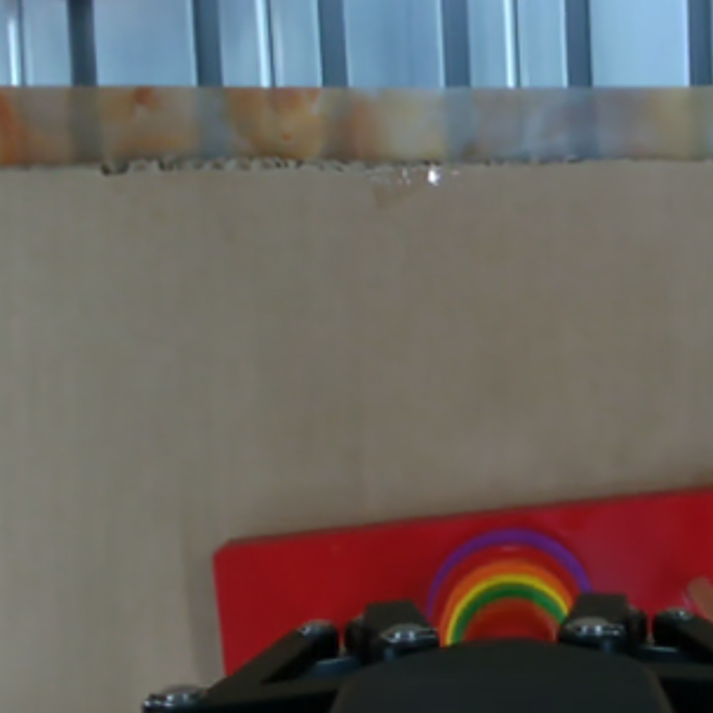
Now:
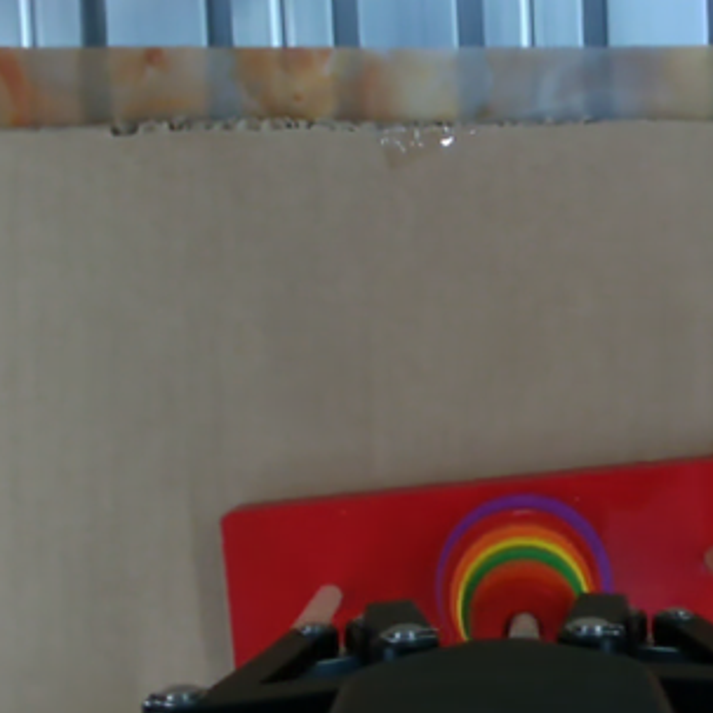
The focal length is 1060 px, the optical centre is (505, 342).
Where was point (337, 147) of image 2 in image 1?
[326, 186]
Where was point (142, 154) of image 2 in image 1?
[133, 192]
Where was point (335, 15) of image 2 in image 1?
[323, 55]
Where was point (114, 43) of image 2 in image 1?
[104, 82]
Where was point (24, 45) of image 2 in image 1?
[14, 84]
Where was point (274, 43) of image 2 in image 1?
[263, 83]
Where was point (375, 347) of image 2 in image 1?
[364, 382]
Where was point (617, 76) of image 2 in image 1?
[601, 116]
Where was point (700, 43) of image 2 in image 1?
[681, 84]
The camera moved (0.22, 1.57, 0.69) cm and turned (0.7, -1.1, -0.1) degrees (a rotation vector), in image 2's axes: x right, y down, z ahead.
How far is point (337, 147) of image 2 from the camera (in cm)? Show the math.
Same point in image 1: (326, 186)
Lens distortion: small
With the camera's turn undone = (326, 186) rotated by (-0.7, 1.1, 0.1) degrees = (347, 199)
Parallax in y = 199 - 147 = 52 px
Pixels from centre = 199 - 342 = -143 px
Depth = (focal length · move down - pixels from centre · move ahead) / parallax = (1060 · 1.57 - (-143) · 0.69) / 52 = (1664.2 - (-98.67)) / 52 = 1762.87 / 52 = 33.9 cm
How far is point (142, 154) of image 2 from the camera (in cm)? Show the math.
Same point in image 1: (133, 192)
Lens distortion: small
With the camera's turn undone = (133, 192) rotated by (-0.7, 1.1, 0.1) degrees = (157, 205)
Parallax in y = 205 - 154 = 51 px
Pixels from centre = 205 - 342 = -137 px
Depth = (focal length · move down - pixels from centre · move ahead) / parallax = (1060 · 1.57 - (-137) · 0.69) / 51 = (1664.2 - (-94.53)) / 51 = 1758.73 / 51 = 34.5 cm
